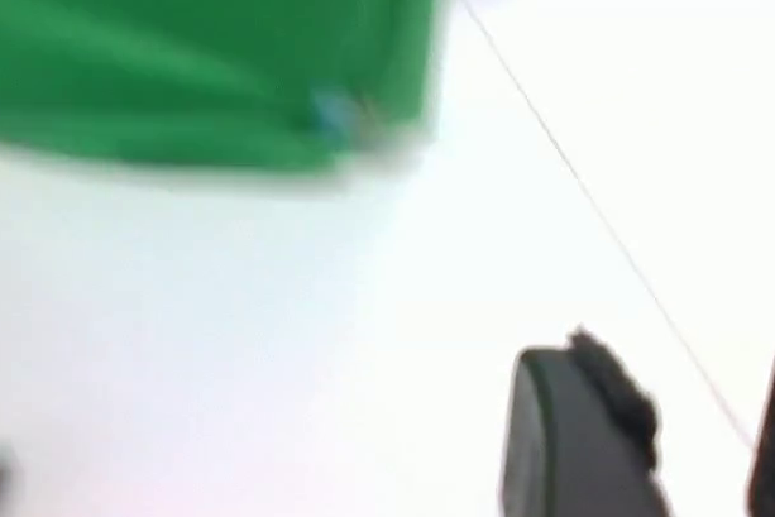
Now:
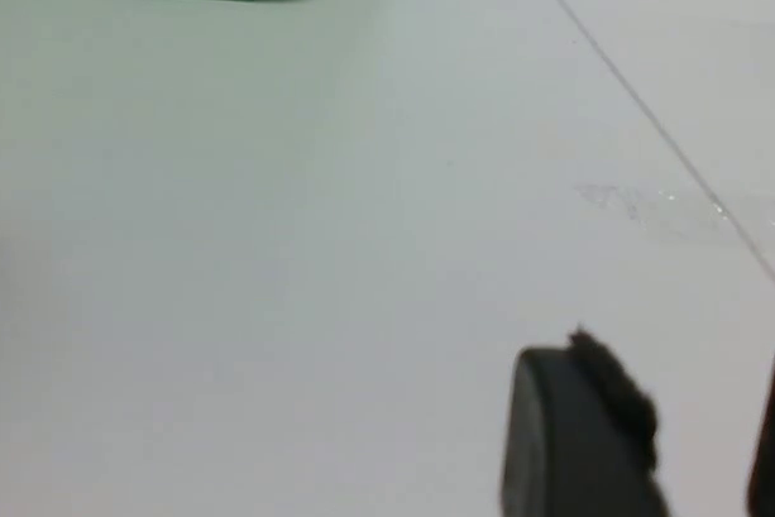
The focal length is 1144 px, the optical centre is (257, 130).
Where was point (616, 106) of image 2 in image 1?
[630, 305]
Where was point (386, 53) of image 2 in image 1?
[406, 244]
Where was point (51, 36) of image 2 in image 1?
[85, 224]
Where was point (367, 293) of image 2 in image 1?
[376, 516]
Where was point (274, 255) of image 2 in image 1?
[288, 471]
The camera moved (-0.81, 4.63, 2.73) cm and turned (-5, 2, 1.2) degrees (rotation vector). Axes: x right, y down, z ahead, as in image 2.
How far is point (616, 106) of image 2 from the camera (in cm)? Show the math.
Match in image 1: (630, 305)
Lens distortion: small
Without the rotation = (630, 305) rotated by (5, -2, -1.2) degrees = (586, 195)
Disparity in y = 195 - 106 = 89 px
Pixels from centre = 195 - 130 = 65 px
Depth = (focal length · move down - pixels from centre · move ahead) / disparity = (1144 · 4.63 - 65 · 2.73) / 89 = (5296.72 - 177.45) / 89 = 5119.27 / 89 = 57.5 cm
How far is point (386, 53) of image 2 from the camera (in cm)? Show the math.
Match in image 1: (406, 244)
Lens distortion: small
Without the rotation = (406, 244) rotated by (5, -2, -1.2) degrees = (366, 141)
Disparity in y = 141 - 53 = 88 px
Pixels from centre = 141 - 130 = 11 px
Depth = (focal length · move down - pixels from centre · move ahead) / disparity = (1144 · 4.63 - 11 · 2.73) / 88 = (5296.72 - 30.03) / 88 = 5266.69 / 88 = 59.8 cm
